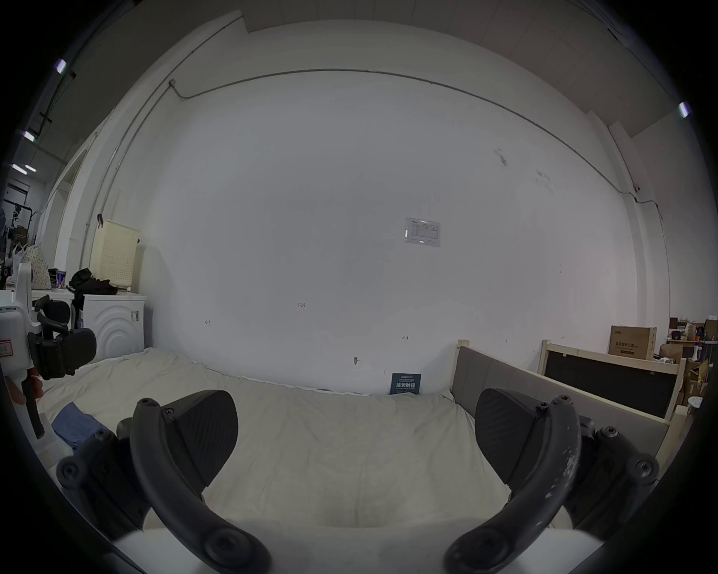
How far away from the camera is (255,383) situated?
1.001 meters

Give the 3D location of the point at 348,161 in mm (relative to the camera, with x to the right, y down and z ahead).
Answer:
(-68, -821, 1232)

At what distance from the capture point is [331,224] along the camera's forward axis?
120.5cm

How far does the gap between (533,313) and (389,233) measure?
1218mm

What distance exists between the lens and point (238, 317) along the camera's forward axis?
3.781ft

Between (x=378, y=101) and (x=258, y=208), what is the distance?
4.218 feet

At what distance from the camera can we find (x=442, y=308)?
1199mm

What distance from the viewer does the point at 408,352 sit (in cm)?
117.5

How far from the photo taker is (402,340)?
3.870 ft

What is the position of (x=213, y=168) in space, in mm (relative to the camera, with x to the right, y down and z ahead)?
(-1104, -906, 1198)

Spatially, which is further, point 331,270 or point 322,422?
point 331,270

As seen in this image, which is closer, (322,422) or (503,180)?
(322,422)

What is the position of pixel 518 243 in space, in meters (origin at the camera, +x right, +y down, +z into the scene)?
(1.153, -0.318, 1.242)

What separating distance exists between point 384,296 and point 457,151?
4.065 feet

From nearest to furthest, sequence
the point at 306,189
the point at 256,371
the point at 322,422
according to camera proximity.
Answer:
1. the point at 322,422
2. the point at 256,371
3. the point at 306,189

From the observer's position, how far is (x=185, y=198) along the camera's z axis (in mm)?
1183

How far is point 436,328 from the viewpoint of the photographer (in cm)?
118.9

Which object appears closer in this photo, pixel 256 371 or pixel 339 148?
pixel 256 371

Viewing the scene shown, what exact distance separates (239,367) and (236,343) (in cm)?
15.4

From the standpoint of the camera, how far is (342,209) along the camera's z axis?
1.213 metres

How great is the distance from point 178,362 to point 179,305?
0.430 m

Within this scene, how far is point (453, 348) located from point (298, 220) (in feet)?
3.972

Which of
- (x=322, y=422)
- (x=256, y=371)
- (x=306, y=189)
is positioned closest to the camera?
(x=322, y=422)
